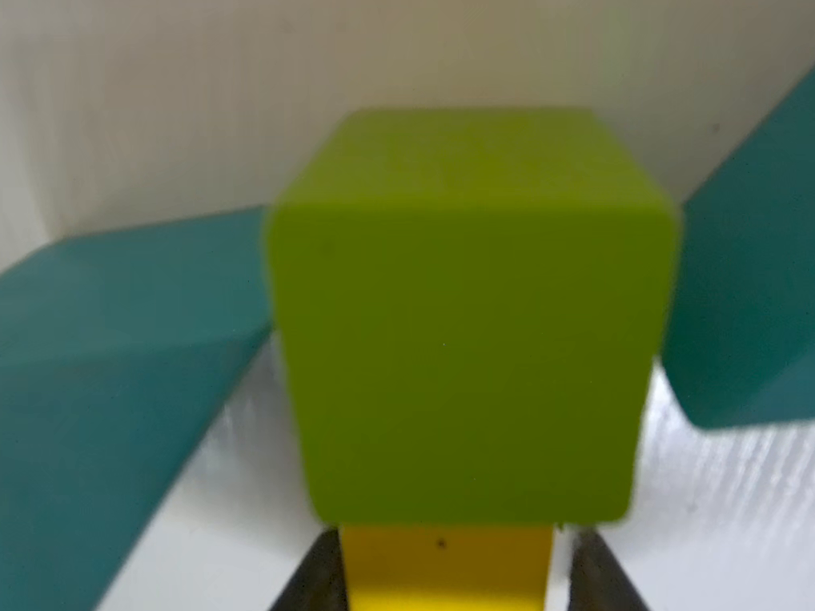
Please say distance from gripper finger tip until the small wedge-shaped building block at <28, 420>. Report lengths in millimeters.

72 mm

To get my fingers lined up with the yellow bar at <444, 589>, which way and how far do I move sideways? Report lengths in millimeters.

left: 3 mm

